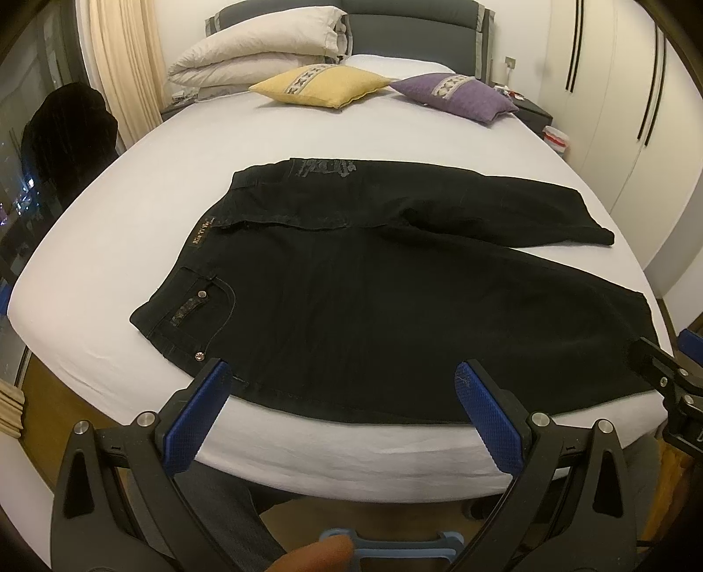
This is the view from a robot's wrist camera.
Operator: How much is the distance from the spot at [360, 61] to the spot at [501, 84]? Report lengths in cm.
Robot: About 108.7 cm.
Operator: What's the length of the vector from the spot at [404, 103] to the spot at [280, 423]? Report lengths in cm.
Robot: About 105.3 cm.
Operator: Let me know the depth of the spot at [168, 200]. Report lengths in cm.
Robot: About 56.5 cm.
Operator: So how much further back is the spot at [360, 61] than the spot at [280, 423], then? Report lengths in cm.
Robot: About 93.3 cm.
